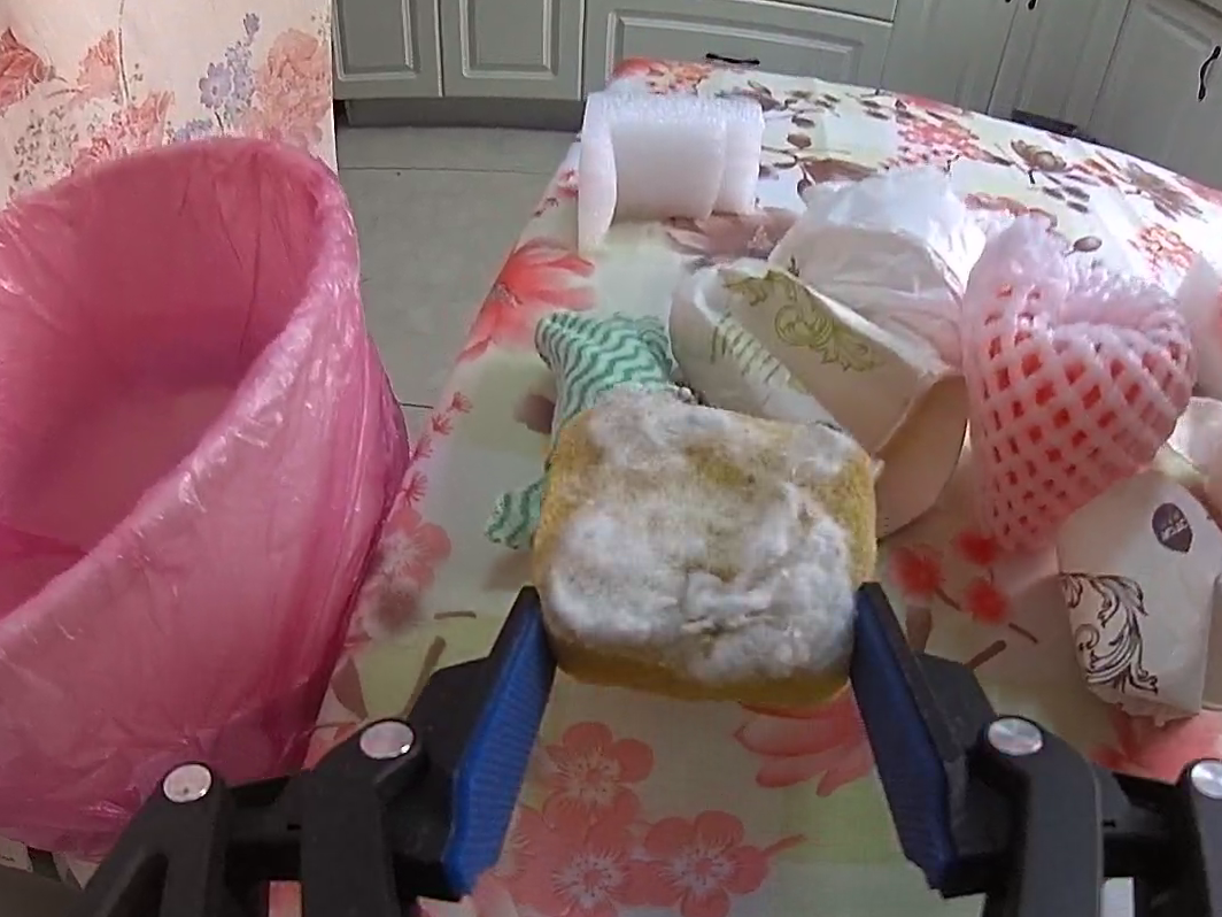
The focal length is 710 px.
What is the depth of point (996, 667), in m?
0.186
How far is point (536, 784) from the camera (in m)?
0.155
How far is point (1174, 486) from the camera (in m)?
0.169
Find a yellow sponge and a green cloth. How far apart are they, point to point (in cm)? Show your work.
Yellow sponge: pixel (702, 547), depth ≈ 12.2 cm
Green cloth: pixel (593, 355), depth ≈ 21.0 cm
Offset across the image ≈ 5.4 cm
Depth offset = 21.0 - 12.2 = 8.8 cm
Straight-line distance = √(offset across the image² + depth offset²) = √(5.4² + 8.8²) = 10.3 cm
